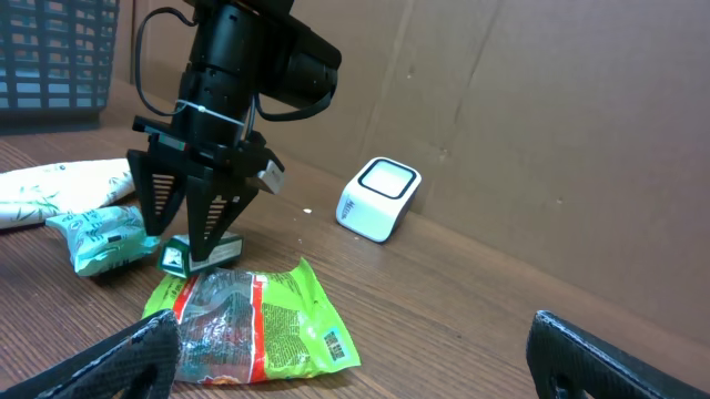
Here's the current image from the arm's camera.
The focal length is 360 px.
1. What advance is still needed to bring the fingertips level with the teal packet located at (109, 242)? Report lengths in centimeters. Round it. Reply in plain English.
The fingertips would come level with the teal packet located at (109, 242) after a forward move of 19 centimeters.
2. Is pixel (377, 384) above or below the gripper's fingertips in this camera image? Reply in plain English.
In the camera image, pixel (377, 384) is below the gripper's fingertips.
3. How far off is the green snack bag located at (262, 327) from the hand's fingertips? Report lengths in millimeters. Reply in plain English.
Straight-line range from the fingertips to the green snack bag located at (262, 327): 220 millimeters.
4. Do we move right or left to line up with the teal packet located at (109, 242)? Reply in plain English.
From the hand's current position, the teal packet located at (109, 242) is to the left.
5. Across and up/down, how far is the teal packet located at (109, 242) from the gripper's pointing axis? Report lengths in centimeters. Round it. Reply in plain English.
Aligning the claw with the teal packet located at (109, 242) in the gripper frame takes 21 centimeters left and 9 centimeters down.
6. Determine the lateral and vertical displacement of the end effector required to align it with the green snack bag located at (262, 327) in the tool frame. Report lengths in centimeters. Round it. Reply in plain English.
The in-plane displacement from the gripper axis to the green snack bag located at (262, 327) amounts to 7 centimeters left and 14 centimeters down.
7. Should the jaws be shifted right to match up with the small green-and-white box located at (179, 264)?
no
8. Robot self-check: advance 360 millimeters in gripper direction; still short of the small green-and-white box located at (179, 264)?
no
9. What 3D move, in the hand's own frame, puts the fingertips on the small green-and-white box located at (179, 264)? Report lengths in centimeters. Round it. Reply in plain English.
In the gripper's frame, the offset from the fingertips to the small green-and-white box located at (179, 264) is 15 centimeters left, 11 centimeters down and 18 centimeters forward.
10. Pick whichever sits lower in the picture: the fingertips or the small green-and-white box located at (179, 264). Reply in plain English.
In the picture, the fingertips appear lower than the small green-and-white box located at (179, 264).
